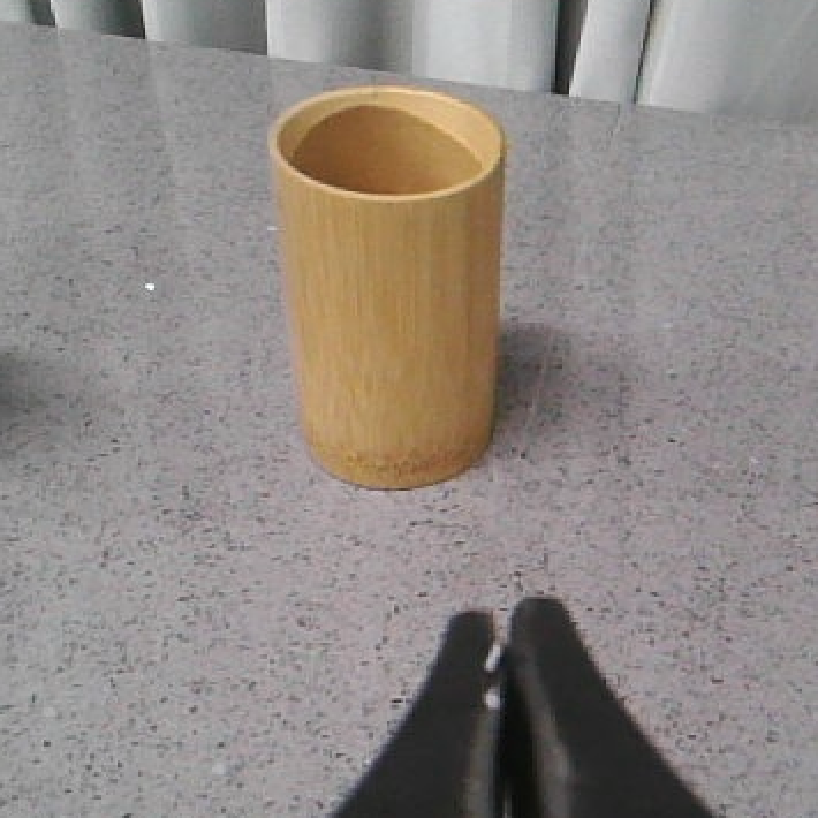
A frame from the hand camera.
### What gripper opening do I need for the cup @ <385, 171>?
about 74 millimetres

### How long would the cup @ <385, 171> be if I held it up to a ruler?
about 148 millimetres

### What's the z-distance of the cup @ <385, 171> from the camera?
about 430 millimetres

